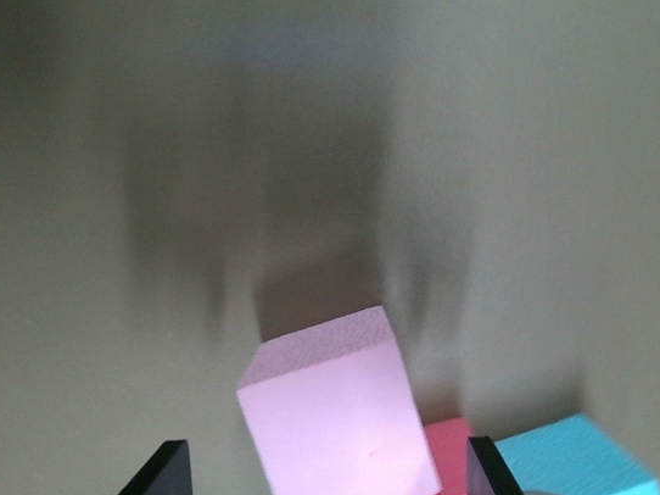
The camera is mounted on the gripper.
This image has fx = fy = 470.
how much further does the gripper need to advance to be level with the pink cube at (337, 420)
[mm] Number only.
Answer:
6
